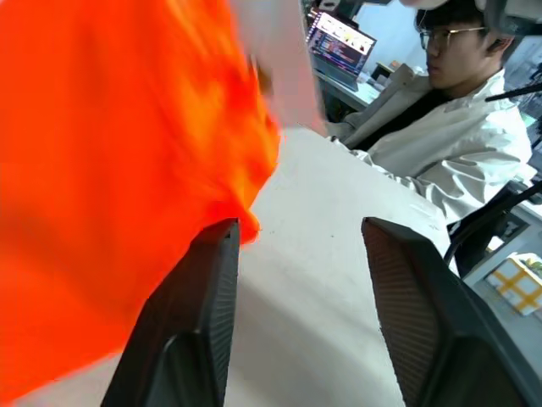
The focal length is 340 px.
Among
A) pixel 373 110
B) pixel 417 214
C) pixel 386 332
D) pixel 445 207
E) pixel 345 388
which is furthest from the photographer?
pixel 373 110

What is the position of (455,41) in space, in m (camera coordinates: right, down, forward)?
(0.436, -0.384, 0.781)

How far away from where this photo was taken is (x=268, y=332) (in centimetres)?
23.2

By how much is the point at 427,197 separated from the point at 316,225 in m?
0.48

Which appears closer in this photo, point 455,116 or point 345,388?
point 345,388

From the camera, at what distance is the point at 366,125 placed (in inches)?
38.02

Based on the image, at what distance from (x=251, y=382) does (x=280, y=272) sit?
102mm

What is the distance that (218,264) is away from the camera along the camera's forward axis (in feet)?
0.24

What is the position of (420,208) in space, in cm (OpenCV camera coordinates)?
(27.5, 0.8, 61.0)

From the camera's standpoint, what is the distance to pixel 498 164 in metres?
0.74

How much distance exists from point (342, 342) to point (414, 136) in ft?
2.35

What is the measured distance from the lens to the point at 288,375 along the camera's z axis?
0.701ft

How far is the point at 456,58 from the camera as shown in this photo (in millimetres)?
795

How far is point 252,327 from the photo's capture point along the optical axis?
0.23 m

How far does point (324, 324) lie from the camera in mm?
263

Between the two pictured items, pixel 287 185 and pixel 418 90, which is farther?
pixel 418 90

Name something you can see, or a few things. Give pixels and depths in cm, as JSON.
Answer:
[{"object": "person", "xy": [440, 127], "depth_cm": 81.9}]

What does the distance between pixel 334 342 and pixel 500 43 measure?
0.85 meters
